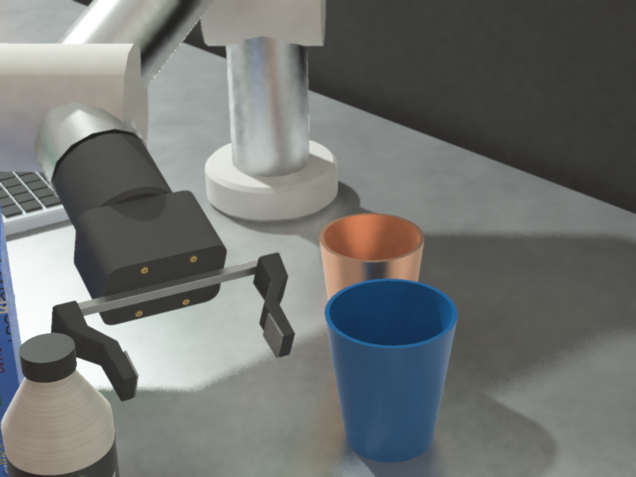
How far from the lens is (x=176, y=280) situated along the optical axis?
2.706 ft

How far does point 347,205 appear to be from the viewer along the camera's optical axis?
118.3cm

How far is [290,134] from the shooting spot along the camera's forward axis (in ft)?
3.759

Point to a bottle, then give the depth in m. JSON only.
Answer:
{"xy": [57, 416], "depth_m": 0.685}

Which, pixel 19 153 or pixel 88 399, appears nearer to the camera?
pixel 88 399

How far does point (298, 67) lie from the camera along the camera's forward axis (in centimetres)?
112.3

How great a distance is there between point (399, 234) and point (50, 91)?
27.2 centimetres

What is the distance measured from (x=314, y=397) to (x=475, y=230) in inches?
11.56

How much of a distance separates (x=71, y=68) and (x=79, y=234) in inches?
5.41

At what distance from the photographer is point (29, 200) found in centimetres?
116.7

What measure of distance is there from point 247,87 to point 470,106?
0.923ft

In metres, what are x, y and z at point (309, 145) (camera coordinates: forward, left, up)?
(1.221, 0.008, 0.091)

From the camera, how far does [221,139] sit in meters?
1.324

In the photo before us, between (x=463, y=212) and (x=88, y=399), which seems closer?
(x=88, y=399)

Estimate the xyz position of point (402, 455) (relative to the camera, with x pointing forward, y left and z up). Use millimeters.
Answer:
(841, -57, -145)

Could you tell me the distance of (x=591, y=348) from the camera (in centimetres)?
96.1

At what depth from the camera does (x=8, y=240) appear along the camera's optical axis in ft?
3.715

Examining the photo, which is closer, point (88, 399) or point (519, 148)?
point (88, 399)
